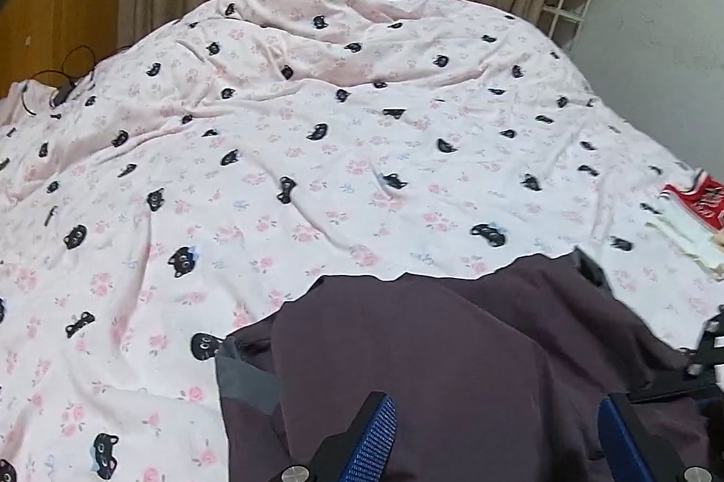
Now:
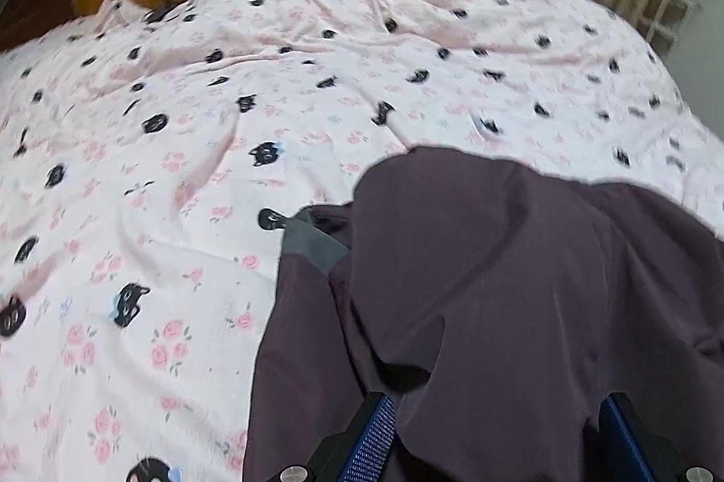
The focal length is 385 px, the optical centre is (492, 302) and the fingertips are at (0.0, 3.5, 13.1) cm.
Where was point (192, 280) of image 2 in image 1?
[152, 425]
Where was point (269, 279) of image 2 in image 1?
[216, 411]
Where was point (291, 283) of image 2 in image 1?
[237, 428]
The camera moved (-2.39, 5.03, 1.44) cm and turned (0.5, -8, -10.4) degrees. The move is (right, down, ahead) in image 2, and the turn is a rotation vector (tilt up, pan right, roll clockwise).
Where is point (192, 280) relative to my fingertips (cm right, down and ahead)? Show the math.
In image 1: (152, 425)
Lens distortion: too large to triangulate
Estimated depth: about 16.2 cm
Right of the camera: about -16.3 cm
Down from the camera: about -1.2 cm
From the fingertips = (right, down, depth) - fingertips = (-16.3, -1.2, 16.2) - (0.0, 3.5, 13.1) = (-16.3, -4.7, 3.1) cm
Would the fingertips close on that exact spot? no
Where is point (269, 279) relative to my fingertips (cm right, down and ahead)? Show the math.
In image 1: (216, 411)
Lens distortion: too large to triangulate
Estimated depth: about 18.2 cm
Right of the camera: about -12.0 cm
Down from the camera: about -1.3 cm
From the fingertips = (right, down, depth) - fingertips = (-12.0, -1.3, 18.2) - (0.0, 3.5, 13.1) = (-12.0, -4.8, 5.1) cm
Would the fingertips close on that exact spot? no
